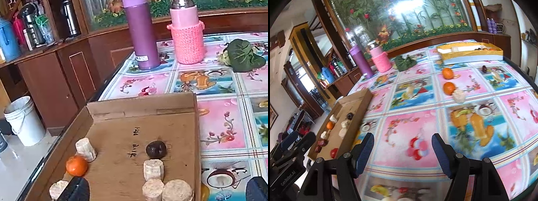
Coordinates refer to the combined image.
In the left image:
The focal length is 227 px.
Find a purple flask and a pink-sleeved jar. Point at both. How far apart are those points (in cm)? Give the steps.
Purple flask: pixel (139, 31), depth ≈ 54.1 cm
Pink-sleeved jar: pixel (186, 31), depth ≈ 51.7 cm
Gap across the image ≈ 11.5 cm
Depth gap = 54.1 − 51.7 = 2.4 cm
Total distance = √(gap across the image² + depth gap²) = √(11.5² + 2.4²) = 11.7 cm
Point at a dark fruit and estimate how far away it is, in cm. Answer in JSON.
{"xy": [156, 149], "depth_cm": 29.6}
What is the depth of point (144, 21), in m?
0.53
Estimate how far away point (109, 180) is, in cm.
28.4
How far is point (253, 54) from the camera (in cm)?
53.9
